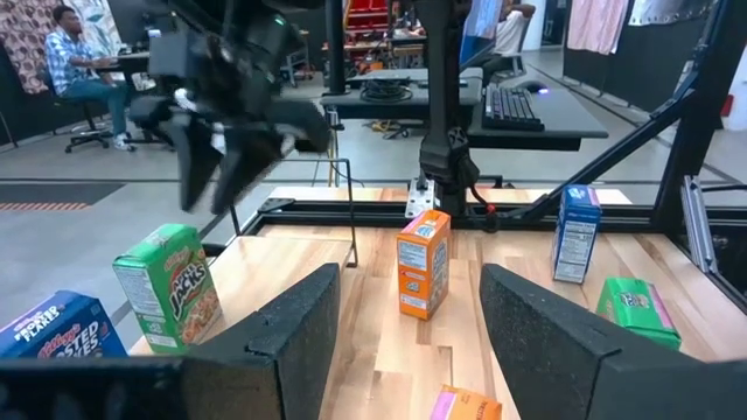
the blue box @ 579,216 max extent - 13.6 centimetres
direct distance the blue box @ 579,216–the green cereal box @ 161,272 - 50.2 centimetres
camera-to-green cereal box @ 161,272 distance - 39.2 centimetres
